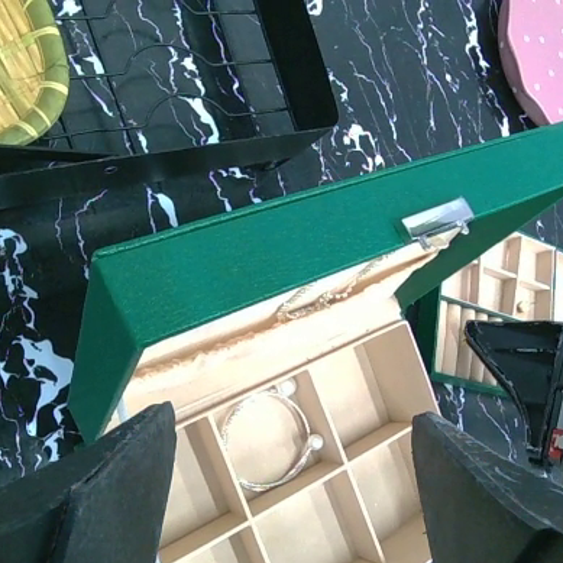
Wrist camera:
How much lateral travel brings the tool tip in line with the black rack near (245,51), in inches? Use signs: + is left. +1.7
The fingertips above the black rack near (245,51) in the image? no
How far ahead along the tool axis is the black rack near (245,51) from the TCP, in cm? 36.5
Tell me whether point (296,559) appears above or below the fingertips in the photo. below
